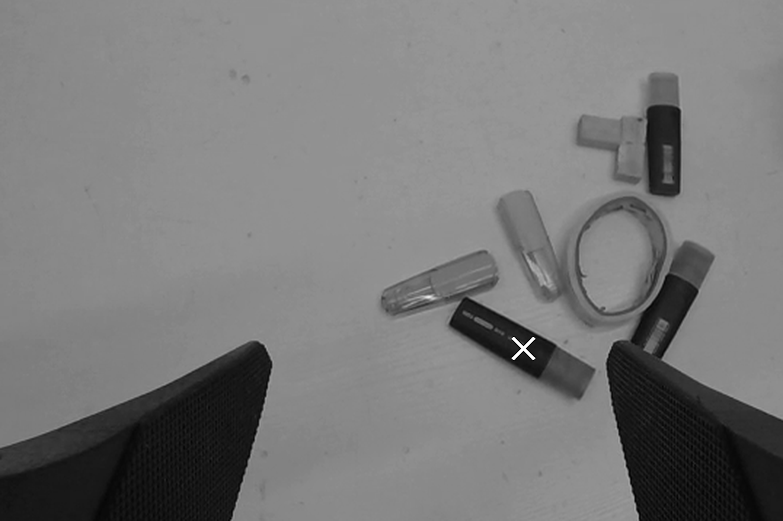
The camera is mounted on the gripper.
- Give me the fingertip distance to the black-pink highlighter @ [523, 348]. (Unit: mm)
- ~245mm
